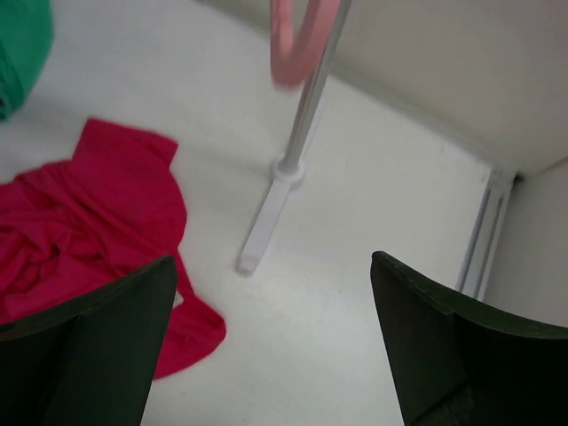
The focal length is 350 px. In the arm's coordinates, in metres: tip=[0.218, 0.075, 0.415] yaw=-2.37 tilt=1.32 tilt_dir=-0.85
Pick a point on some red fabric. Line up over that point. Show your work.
Red fabric: pixel (85, 219)
Going straight down, the gripper lands at: (229, 345)
Error right in the picture ≈ -0.210 m
Error up in the picture ≈ 0.157 m
Picture right, in the arm's axes = (cos(yaw), sin(yaw)) = (cos(-2.37), sin(-2.37)) = (-0.717, -0.697)
Picture up, in the arm's axes = (-sin(yaw), cos(yaw)) = (0.697, -0.717)
Move = error right × picture right + error up × picture up = -0.210 × (-0.717, -0.697) + 0.157 × (0.697, -0.717) = (0.260, 0.034) m
Goal = tip + move = (0.218, 0.075) + (0.260, 0.034) = (0.478, 0.109) m
Distance to move = √(0.260² + 0.034²) = 0.262 m
Lined up before moving (within 0.02 m)? 0.262 ≥ 0.02, so no
